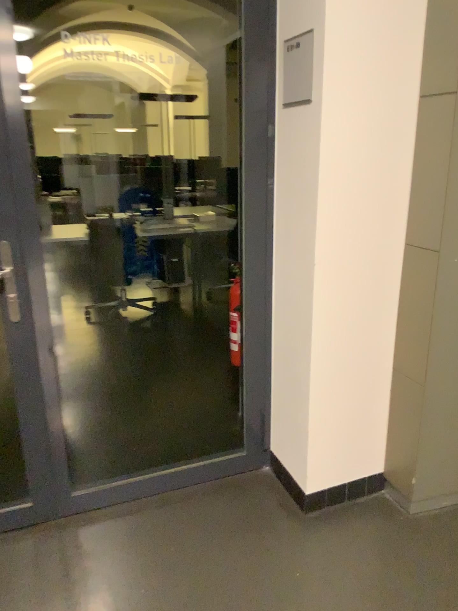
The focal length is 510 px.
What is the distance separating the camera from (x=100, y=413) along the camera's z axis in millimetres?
2866

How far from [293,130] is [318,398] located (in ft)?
3.31

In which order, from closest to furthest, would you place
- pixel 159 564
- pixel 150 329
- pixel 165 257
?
pixel 159 564
pixel 150 329
pixel 165 257

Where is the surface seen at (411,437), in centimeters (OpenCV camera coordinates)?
(71, 52, 199)

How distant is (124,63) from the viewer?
5.62ft

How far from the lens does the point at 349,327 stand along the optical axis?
75.9 inches

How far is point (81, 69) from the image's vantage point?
169cm

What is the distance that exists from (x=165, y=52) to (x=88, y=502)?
69.3 inches

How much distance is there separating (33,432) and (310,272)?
1.24 m

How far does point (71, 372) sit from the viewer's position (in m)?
3.39

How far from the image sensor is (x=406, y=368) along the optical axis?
6.38ft

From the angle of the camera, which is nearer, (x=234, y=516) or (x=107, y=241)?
(x=234, y=516)

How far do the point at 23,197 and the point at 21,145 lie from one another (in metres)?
0.17

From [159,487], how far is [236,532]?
0.40 meters

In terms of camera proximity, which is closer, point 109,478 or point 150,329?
point 109,478

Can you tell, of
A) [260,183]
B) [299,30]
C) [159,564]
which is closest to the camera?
[299,30]

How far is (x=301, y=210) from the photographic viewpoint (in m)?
1.83

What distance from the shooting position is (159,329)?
13.4ft

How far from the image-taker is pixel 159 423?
277 centimetres

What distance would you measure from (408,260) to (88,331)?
9.50ft

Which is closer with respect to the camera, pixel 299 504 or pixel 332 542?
pixel 332 542

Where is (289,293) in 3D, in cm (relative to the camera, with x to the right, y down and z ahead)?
(24, -5, 198)

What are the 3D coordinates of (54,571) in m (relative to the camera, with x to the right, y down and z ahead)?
(-0.62, 0.94, 1.81)
